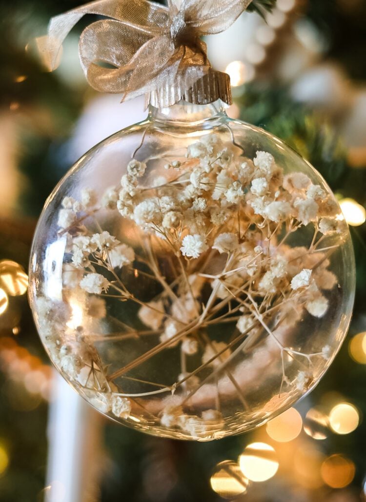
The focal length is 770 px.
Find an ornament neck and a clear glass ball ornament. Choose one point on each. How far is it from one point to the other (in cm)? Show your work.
Ornament neck: pixel (187, 112), depth ≈ 20.1 cm
Clear glass ball ornament: pixel (193, 275), depth ≈ 19.4 cm
Offset across the image ≈ 4.2 cm
Depth offset = 20.1 - 19.4 = 0.7 cm
Total distance = sqrt(offset across the image^2 + depth offset^2) = sqrt(4.2^2 + 0.7^2) = 4.3 cm
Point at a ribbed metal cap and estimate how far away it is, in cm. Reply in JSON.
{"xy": [194, 91], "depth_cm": 19.1}
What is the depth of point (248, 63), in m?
0.290
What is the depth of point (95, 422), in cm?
29.1
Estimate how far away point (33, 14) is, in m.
0.272
